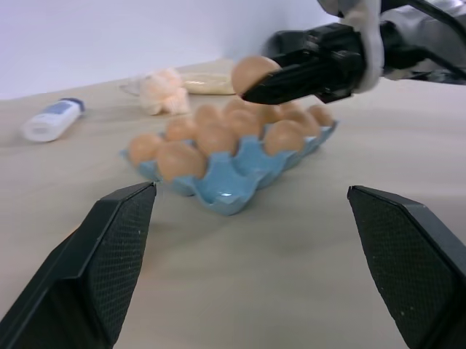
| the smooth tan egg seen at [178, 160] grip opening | 4.2 cm. |
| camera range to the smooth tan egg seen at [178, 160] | 23.5 cm. |
